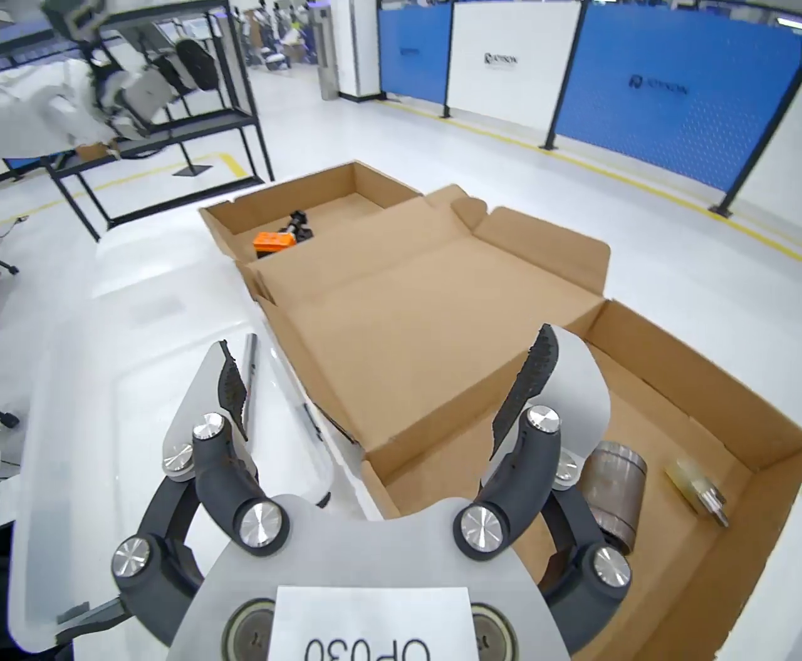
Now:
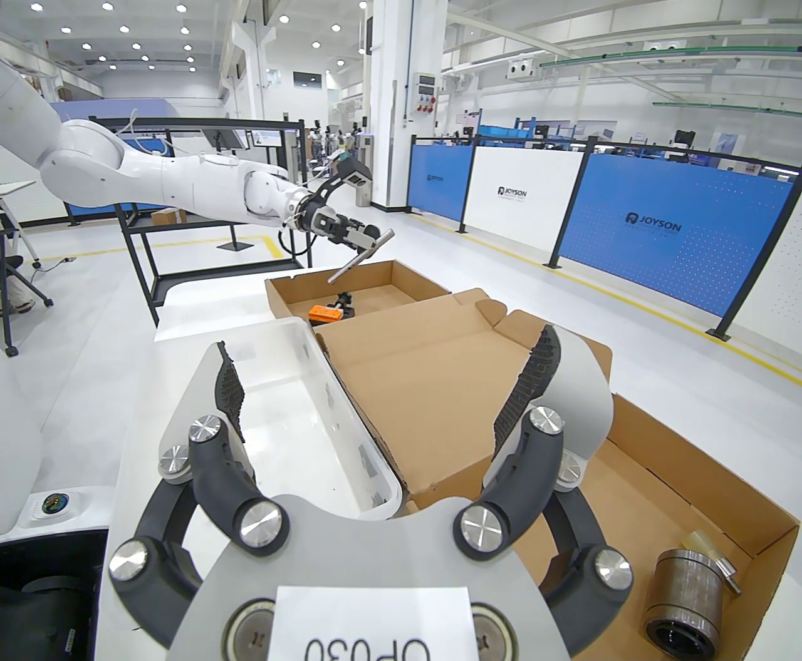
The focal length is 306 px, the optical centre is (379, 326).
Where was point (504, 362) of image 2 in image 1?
[484, 275]
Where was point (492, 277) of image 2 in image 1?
[481, 169]
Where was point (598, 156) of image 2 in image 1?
[598, 8]
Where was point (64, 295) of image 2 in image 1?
[27, 259]
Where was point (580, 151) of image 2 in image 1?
[577, 2]
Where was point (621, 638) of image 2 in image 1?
hidden
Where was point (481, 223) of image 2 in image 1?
[468, 103]
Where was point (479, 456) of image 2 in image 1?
[446, 397]
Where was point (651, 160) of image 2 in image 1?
[656, 11]
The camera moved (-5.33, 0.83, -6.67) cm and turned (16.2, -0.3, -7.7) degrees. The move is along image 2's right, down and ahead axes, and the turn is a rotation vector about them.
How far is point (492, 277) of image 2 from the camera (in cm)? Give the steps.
Same point in image 1: (481, 169)
Lens distortion: small
Without the rotation = (481, 169) rotated by (-16.2, 0.3, 7.7) degrees = (487, 280)
Shift in x = 487 - 492 = -5 px, too small to triangulate
Depth ≈ 276.5 cm
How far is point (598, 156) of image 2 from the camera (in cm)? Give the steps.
Same point in image 1: (598, 8)
Lens distortion: too large to triangulate
Depth ≈ 250.2 cm
